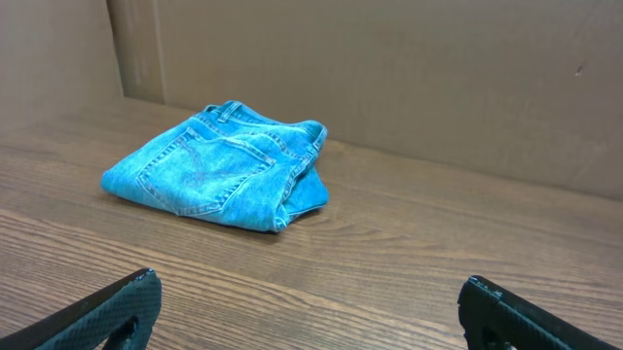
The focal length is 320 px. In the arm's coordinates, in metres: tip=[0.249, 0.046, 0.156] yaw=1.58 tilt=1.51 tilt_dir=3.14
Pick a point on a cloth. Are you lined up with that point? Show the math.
Cloth: pixel (224, 171)
Spot straight below the gripper: below the image
Offset right in the image ≈ -0.090 m
Offset up in the image ≈ 0.276 m
Image right, in the arm's axes = (cos(yaw), sin(yaw)) = (cos(1.58), sin(1.58)) = (-0.009, 1.000)
Image up, in the arm's axes = (-sin(yaw), cos(yaw)) = (-1.000, -0.009)
Move = offset right × image right + offset up × image up = -0.090 × (-0.009, 1.000) + 0.276 × (-1.000, -0.009) = (-0.275, -0.092) m
Goal = tip + move = (0.249, 0.046) + (-0.275, -0.092) = (-0.026, -0.046) m
Distance to move = √((-0.275)² + (-0.092)²) = 0.290 m
Lined up (within 0.02 m)? 0.290 ≥ 0.02, so no
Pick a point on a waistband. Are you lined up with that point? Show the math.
Waistband: pixel (235, 111)
Spot straight below the gripper: below the image
Offset right in the image ≈ -0.110 m
Offset up in the image ≈ 0.420 m
Image right, in the arm's axes = (cos(yaw), sin(yaw)) = (cos(1.58), sin(1.58)) = (-0.009, 1.000)
Image up, in the arm's axes = (-sin(yaw), cos(yaw)) = (-1.000, -0.009)
Move = offset right × image right + offset up × image up = -0.110 × (-0.009, 1.000) + 0.420 × (-1.000, -0.009) = (-0.419, -0.114) m
Goal = tip + move = (0.249, 0.046) + (-0.419, -0.114) = (-0.170, -0.068) m
Distance to move = √((-0.419)² + (-0.114)²) = 0.434 m
Lined up (within 0.02 m)? 0.434 ≥ 0.02, so no
